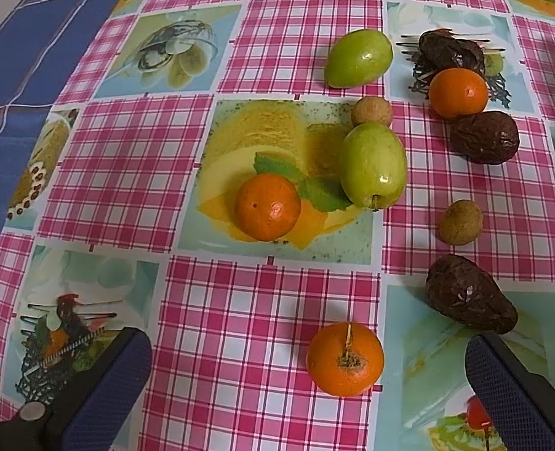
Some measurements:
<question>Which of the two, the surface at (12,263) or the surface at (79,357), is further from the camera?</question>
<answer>The surface at (12,263)</answer>
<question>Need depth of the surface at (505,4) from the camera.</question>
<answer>262 millimetres</answer>
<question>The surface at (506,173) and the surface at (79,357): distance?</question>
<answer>292 millimetres</answer>
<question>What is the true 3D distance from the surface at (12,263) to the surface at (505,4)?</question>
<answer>478 millimetres</answer>
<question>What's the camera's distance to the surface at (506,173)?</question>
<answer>207 millimetres</answer>
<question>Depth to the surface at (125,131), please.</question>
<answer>266 millimetres</answer>
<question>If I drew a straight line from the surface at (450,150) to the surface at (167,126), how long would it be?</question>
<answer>196 millimetres</answer>
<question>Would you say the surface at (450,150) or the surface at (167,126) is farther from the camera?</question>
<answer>The surface at (167,126)</answer>
